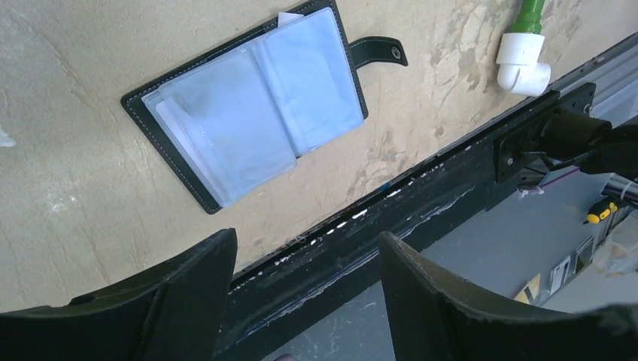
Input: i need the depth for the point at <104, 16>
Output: 17.6 centimetres
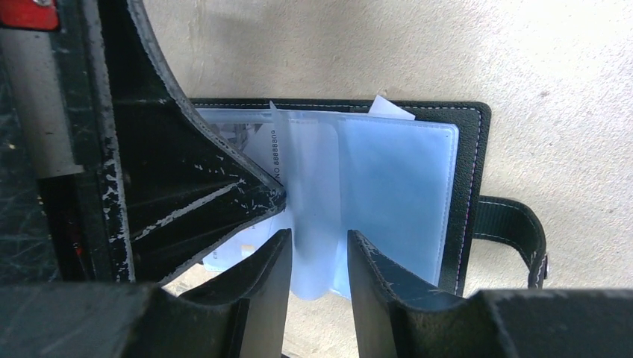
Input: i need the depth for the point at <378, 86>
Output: 14.3 centimetres
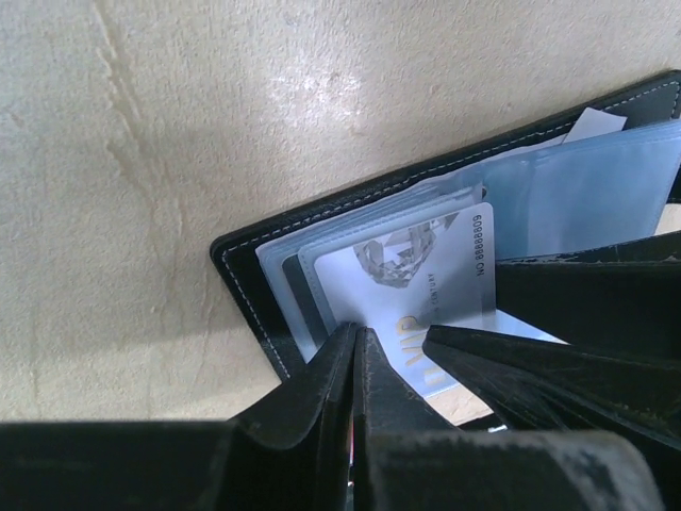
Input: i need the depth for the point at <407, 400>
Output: 8.4 centimetres
